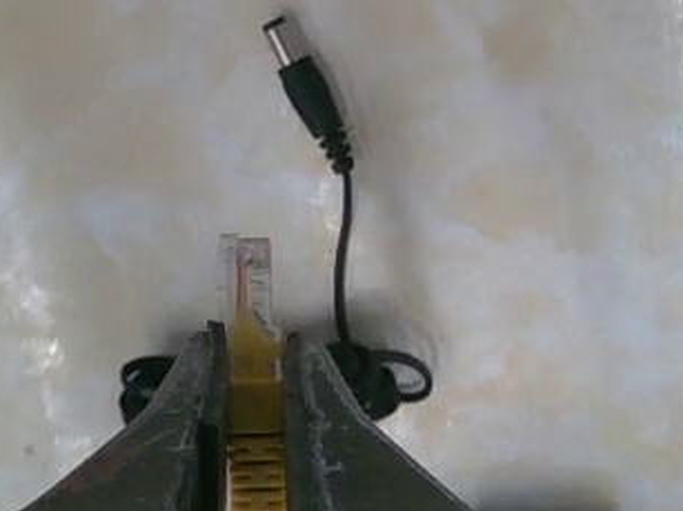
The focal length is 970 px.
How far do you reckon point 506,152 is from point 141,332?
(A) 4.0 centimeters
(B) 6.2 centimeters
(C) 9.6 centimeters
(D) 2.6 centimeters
C
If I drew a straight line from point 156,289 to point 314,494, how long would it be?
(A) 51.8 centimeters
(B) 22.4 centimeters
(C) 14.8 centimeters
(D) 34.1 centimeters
C
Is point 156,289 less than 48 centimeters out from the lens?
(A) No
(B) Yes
B
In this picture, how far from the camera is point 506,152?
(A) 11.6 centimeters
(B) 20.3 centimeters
B
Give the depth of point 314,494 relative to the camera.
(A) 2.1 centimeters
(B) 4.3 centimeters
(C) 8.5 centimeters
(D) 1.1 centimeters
C
